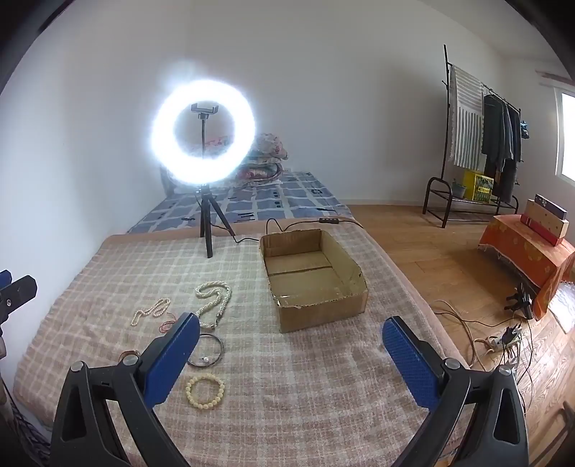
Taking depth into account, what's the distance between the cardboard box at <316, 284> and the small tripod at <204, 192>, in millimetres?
396 millimetres
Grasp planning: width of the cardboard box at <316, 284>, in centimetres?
19.2 centimetres
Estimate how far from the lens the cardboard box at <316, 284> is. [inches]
18.7 inches
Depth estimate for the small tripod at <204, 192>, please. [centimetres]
57.9 centimetres
